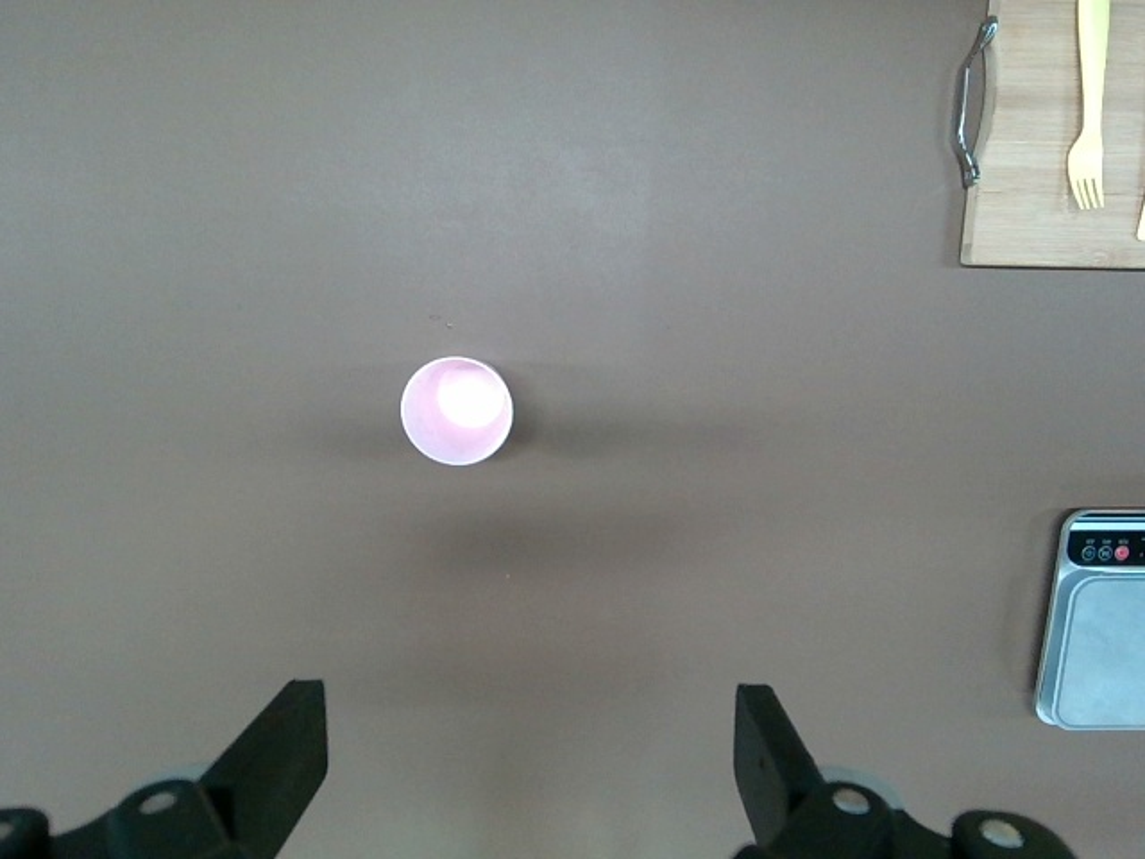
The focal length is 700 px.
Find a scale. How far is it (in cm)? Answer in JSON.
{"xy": [1092, 675], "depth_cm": 59.4}
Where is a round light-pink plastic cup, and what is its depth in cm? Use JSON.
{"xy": [455, 401], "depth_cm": 54.9}
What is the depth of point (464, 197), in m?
0.528
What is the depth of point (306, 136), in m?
0.515
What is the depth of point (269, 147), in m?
0.516
